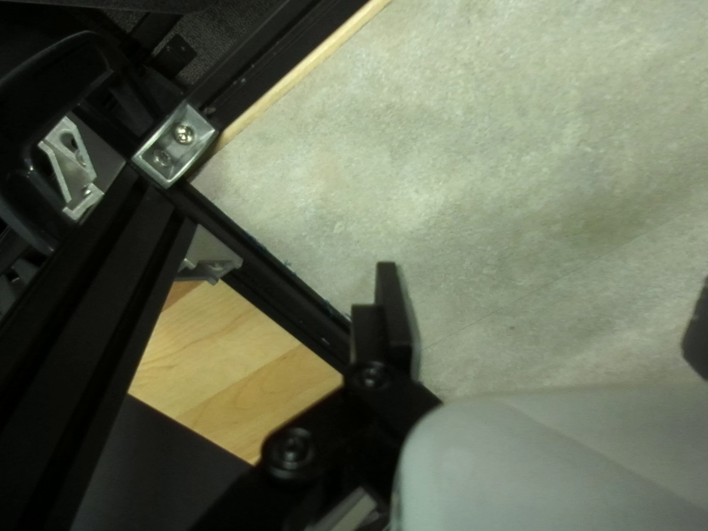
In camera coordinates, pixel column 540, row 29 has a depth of 0.209m.
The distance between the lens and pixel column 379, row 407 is 0.098m.
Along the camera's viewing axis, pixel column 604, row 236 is 0.273m out.
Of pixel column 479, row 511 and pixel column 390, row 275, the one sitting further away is pixel column 390, row 275.
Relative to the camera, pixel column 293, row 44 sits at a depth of 0.213m.
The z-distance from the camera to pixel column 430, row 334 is 0.314m.
